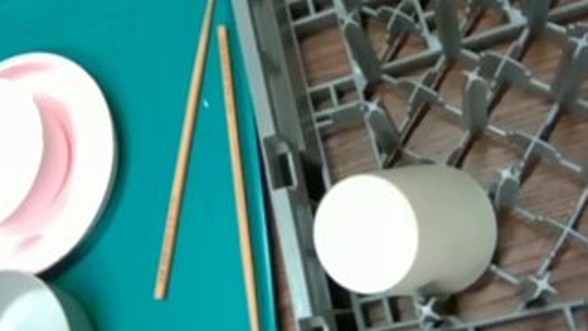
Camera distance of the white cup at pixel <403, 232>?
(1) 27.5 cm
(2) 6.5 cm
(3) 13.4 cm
1
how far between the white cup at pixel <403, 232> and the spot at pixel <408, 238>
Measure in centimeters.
0.3 cm
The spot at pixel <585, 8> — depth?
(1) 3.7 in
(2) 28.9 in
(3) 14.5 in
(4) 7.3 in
3
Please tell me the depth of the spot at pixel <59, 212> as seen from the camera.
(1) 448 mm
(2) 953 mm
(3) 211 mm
1
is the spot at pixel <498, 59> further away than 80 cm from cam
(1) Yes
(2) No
2
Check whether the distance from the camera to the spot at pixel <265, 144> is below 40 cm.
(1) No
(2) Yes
2
